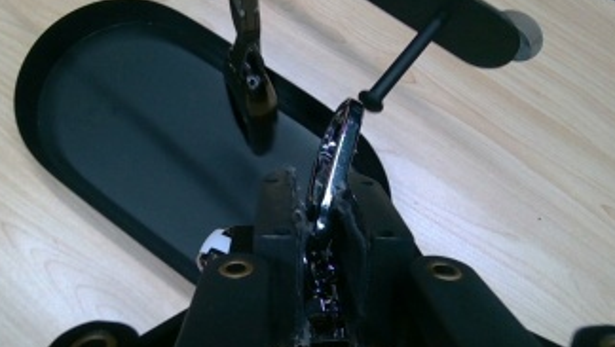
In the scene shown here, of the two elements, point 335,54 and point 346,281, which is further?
point 335,54

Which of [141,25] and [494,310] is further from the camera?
[141,25]

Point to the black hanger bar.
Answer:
(441, 6)

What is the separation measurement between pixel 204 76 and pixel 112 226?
13.6 centimetres

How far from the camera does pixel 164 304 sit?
0.285 m

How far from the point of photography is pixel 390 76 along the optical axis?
0.420 feet

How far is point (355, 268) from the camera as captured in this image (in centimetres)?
8.1

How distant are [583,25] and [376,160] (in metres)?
0.239

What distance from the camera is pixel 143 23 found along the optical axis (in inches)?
13.28

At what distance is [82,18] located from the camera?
0.312 m

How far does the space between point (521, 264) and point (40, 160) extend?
36.0 centimetres

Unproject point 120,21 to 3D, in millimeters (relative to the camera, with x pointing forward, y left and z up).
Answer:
(331, 153, 124)

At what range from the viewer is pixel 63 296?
280 mm

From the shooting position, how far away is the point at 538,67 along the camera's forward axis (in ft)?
1.187

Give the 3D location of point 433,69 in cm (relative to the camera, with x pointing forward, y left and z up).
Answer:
(35.3, -10.4, 8.6)

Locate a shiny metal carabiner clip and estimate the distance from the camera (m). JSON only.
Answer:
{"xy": [335, 169], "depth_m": 0.096}

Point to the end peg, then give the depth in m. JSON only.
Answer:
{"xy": [403, 59], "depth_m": 0.130}

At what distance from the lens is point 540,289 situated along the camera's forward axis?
310mm

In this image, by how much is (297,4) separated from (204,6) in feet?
0.259

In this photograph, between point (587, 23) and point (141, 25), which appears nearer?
point (141, 25)
